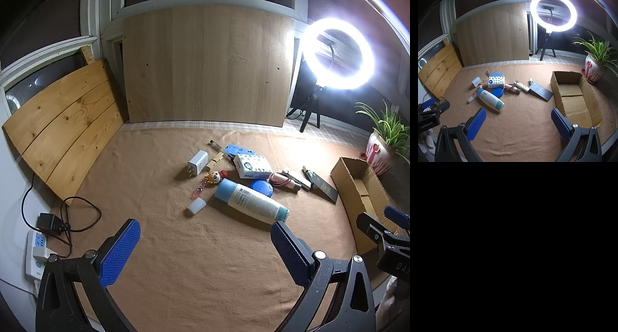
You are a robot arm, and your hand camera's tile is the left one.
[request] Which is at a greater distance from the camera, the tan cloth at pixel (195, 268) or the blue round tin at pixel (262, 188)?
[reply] blue round tin
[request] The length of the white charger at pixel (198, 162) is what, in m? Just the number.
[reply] 0.060
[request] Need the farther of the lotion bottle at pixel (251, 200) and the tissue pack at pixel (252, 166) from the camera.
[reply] tissue pack
